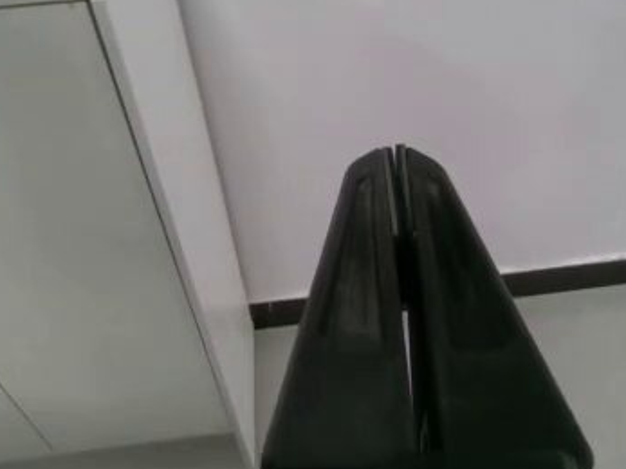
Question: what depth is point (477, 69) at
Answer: 86.4 centimeters

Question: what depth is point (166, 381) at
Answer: 96.3 centimeters

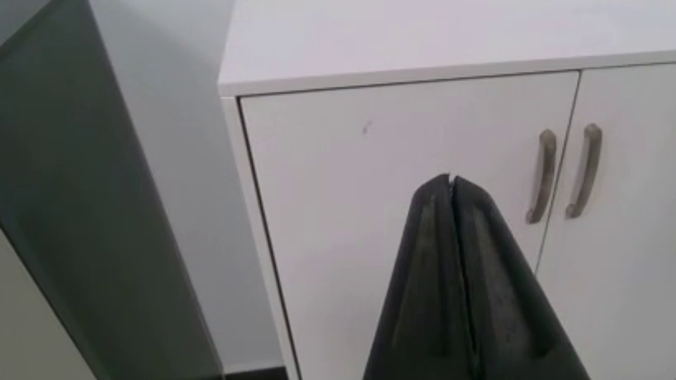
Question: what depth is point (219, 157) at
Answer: 73.7 centimeters

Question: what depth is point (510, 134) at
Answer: 43.4 centimeters

